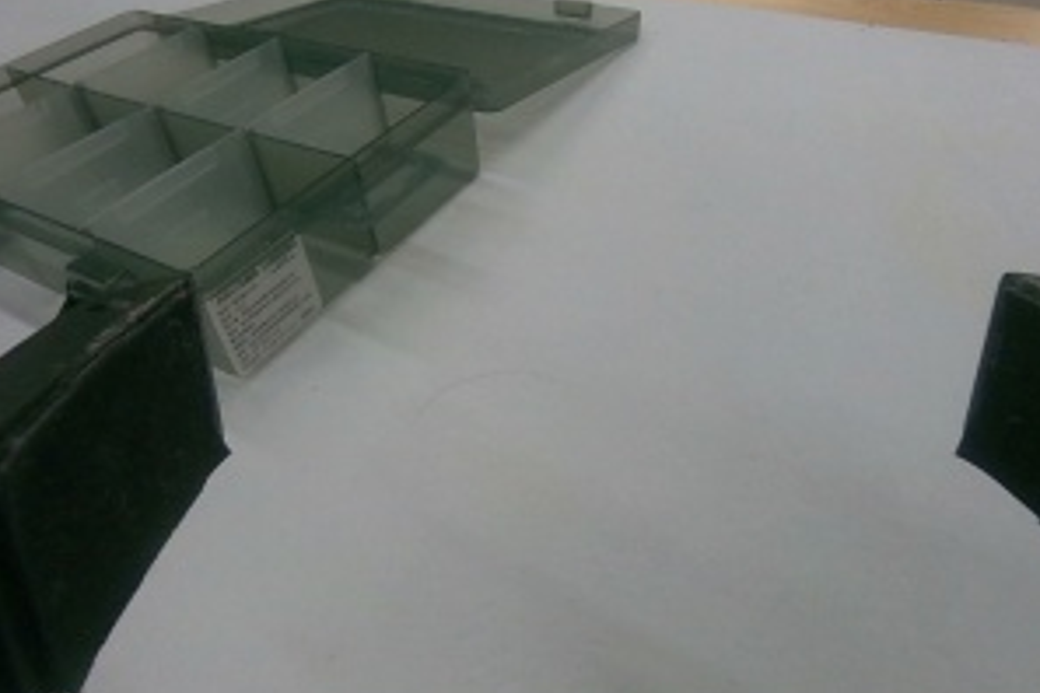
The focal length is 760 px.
[request] Seen from the wrist camera, is moving the white label toward the lid a move to the right or to the left?
[reply] right
[request] For the lid to reach the white label, which vertical direction in the image does it need to move?
[reply] down
[request] Quick check: is the white label too wide for fingers that open to 13 mm? Answer yes or no.
[reply] yes
[request] Is the white label at a smaller or larger distance from the camera than the lid? Say closer or farther.
[reply] closer
